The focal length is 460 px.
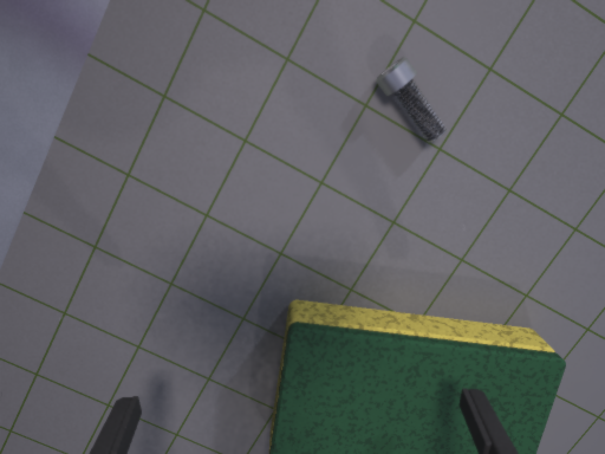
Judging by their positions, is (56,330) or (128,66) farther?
(56,330)

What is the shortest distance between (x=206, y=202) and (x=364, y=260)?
0.065 meters

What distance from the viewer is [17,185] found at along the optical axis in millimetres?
174

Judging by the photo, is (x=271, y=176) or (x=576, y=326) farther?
(x=576, y=326)

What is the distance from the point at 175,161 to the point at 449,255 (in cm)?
11.1

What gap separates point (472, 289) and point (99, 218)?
148 millimetres

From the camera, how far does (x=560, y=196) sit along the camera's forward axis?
177 mm

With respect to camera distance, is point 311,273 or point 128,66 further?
point 311,273

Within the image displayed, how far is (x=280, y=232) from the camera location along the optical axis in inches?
7.04

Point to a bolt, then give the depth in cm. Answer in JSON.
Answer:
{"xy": [411, 97], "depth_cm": 15.6}

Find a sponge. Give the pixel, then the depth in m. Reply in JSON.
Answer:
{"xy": [404, 382], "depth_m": 0.169}

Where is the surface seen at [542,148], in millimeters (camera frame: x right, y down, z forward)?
(89, -29, 172)

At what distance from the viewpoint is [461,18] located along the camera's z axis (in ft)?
0.521

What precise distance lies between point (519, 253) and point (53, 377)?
0.197 metres

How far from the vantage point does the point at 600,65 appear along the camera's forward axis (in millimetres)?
164

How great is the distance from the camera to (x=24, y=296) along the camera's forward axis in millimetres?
184

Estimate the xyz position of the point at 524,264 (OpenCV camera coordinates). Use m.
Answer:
(0.088, 0.015, 0.185)

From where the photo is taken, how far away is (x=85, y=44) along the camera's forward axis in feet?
0.527

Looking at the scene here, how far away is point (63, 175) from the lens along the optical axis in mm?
171
